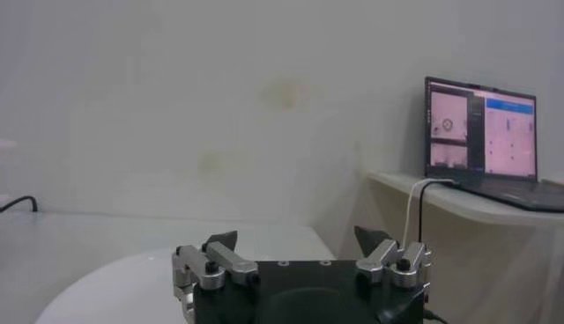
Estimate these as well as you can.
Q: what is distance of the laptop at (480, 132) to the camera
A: 75.7 cm.
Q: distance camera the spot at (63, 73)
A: 61.4 cm.
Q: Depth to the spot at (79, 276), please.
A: 41.6 cm.
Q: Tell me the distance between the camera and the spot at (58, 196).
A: 63.3 cm.
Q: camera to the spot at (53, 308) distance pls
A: 30.4 cm.
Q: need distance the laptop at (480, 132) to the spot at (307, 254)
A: 56.3 cm.
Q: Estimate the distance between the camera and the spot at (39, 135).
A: 61.4 cm.
